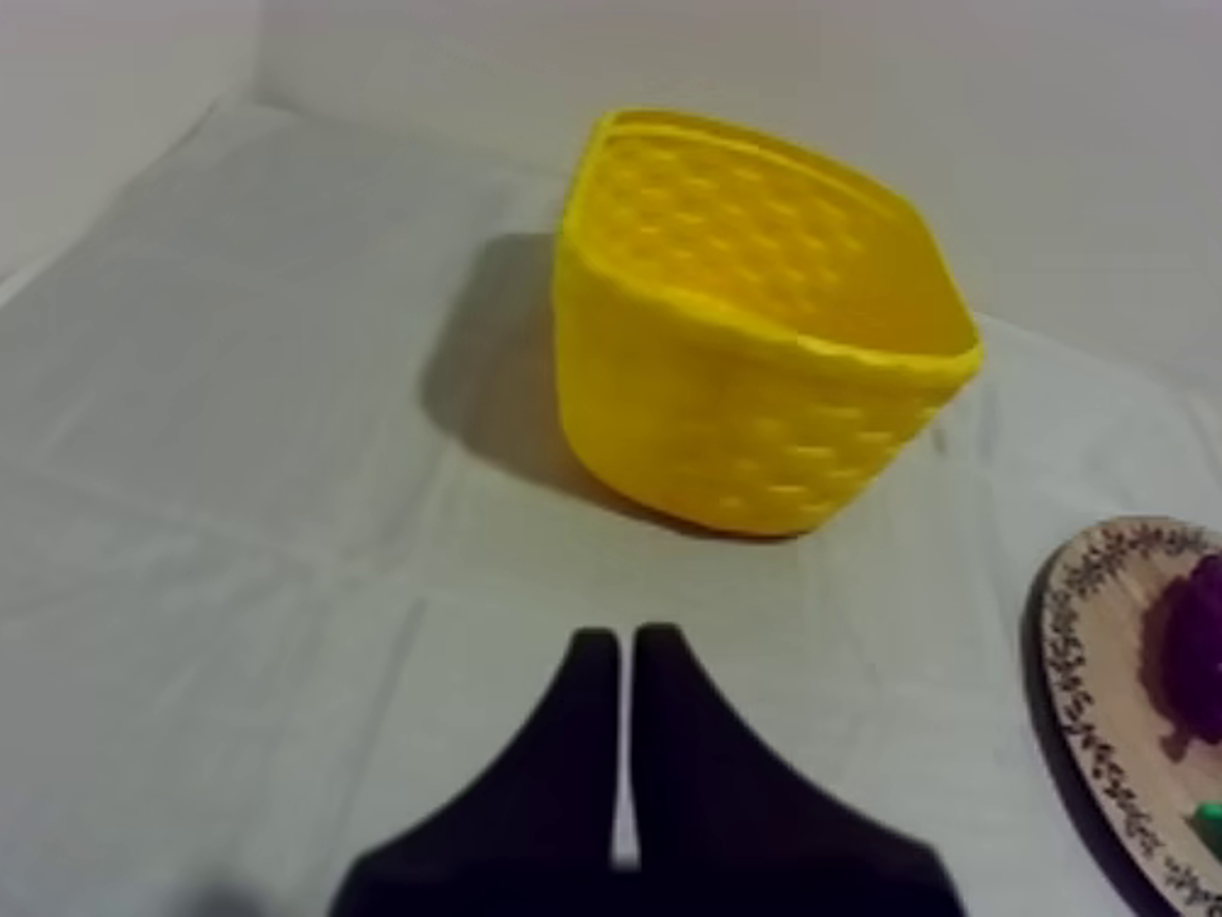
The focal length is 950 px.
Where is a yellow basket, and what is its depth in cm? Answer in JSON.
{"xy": [769, 352], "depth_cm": 34.6}
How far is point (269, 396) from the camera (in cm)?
42.2
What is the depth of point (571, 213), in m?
0.38
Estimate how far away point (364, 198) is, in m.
0.59
